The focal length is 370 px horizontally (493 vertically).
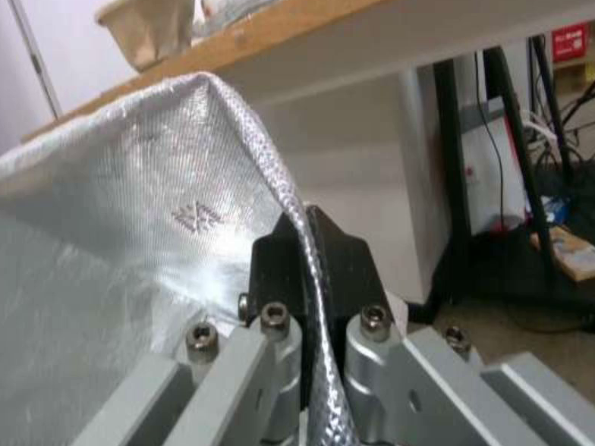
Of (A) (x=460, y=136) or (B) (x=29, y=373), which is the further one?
(A) (x=460, y=136)

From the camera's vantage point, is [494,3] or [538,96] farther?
[538,96]

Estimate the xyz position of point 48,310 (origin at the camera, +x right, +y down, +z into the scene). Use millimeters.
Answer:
(-137, 36, 193)

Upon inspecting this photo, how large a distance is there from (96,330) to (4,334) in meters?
0.047

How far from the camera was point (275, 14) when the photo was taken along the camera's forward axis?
0.825ft

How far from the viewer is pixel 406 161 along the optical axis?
987mm

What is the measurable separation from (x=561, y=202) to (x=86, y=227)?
4.515ft

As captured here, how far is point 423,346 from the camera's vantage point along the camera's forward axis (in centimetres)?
8.4

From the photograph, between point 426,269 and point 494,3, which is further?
point 426,269

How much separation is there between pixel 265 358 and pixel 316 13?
0.628ft

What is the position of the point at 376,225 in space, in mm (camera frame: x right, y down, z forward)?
(229, 5, 1092)

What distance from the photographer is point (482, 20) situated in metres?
0.246

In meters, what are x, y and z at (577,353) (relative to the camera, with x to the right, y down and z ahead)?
(0.648, 0.227, 0.898)

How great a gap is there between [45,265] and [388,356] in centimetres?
18.9

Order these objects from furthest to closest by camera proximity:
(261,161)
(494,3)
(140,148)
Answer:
1. (494,3)
2. (140,148)
3. (261,161)

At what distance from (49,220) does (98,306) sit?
0.043 meters

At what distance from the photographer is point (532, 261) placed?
3.475ft

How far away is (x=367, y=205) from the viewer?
108.3 cm

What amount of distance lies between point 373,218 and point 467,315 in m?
0.336

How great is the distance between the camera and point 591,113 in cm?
178.6

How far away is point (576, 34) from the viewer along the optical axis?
1970mm

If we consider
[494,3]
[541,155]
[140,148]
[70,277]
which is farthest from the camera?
[541,155]

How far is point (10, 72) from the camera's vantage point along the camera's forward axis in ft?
3.426
